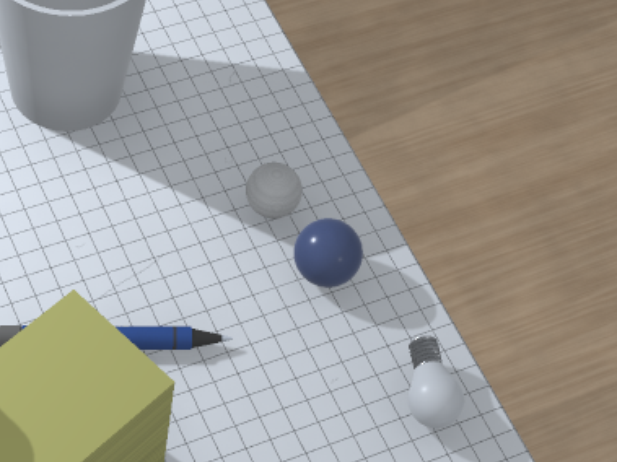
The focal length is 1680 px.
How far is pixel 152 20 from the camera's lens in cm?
89.4

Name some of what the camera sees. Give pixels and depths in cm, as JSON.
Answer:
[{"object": "ball", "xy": [274, 191], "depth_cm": 81.1}]

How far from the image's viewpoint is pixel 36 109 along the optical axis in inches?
32.78

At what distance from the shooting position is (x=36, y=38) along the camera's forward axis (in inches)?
30.47

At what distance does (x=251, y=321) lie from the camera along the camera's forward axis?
79.8cm

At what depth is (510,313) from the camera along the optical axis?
5.212 ft

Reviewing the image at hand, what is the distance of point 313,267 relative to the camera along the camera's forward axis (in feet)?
2.600

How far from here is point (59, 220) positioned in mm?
816

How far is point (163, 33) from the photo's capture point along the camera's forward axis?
2.920ft
